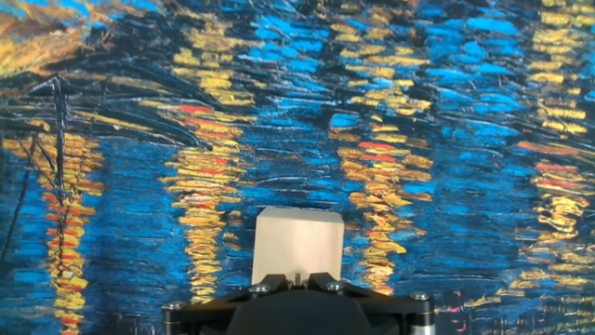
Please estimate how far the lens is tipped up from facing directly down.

2 degrees

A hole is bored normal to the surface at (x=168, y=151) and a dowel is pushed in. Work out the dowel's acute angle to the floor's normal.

0 degrees

